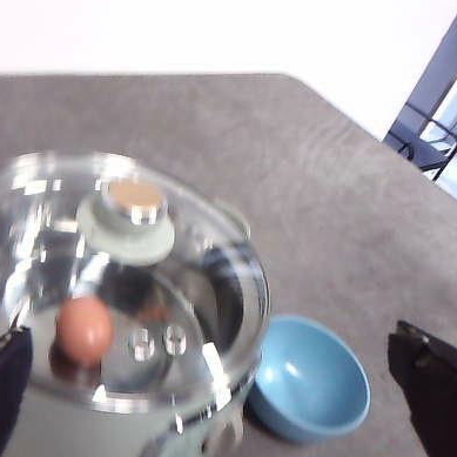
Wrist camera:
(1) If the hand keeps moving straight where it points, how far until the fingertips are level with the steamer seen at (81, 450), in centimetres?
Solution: 14.3
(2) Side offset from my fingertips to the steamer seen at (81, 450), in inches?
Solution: left 3.1
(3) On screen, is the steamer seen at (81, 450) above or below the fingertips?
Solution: below
